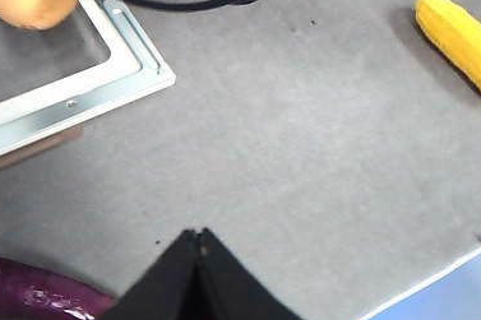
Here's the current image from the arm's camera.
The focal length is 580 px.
Along the hand's up/down axis, how far is the potato @ (28, 1) from the gripper's pointing line? 1.8 cm up.
Say the depth of the potato @ (28, 1). 37.1 cm.
In which direction and by how much should the end effector translate sideways to align with the potato @ (28, 1)? 10.8 cm to the left.
